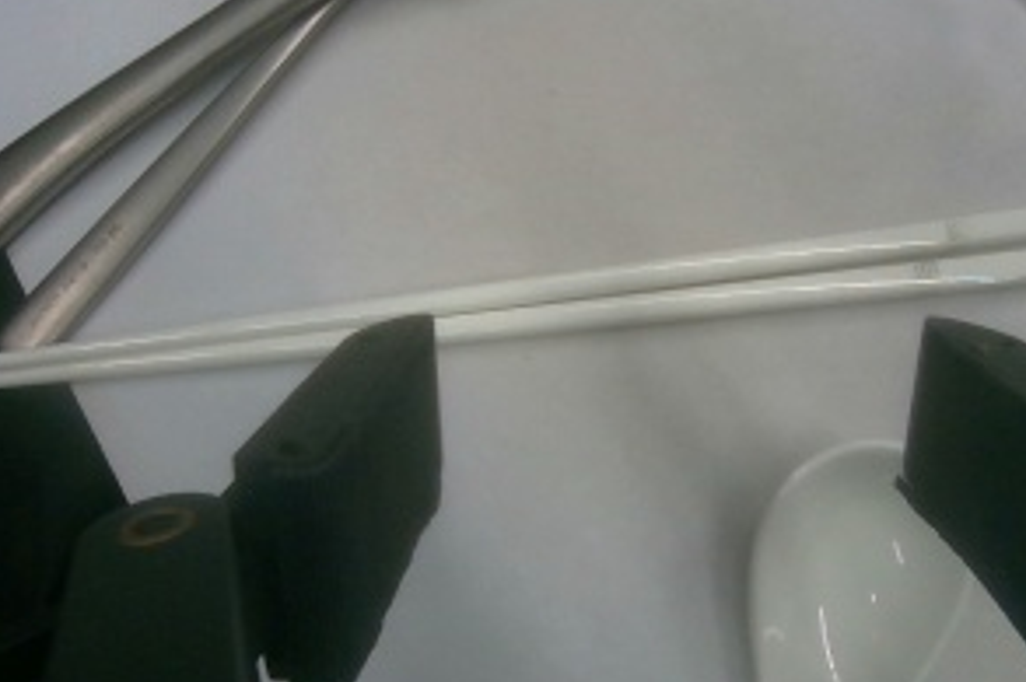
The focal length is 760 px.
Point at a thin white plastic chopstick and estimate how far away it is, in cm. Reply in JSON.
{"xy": [929, 278], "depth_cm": 17.7}
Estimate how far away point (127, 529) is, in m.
0.063
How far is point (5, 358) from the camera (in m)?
0.167
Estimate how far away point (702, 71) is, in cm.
18.7
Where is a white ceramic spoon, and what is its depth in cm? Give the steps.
Location: (859, 582)
Opposite edges: (754, 587), (968, 587)
Span in the image = 968 - 754 = 214 px
Actual span ≈ 4.6 cm
Distance = focal length · actual span / span in the image = 760 · 4.6 / 214 = 16.3 cm
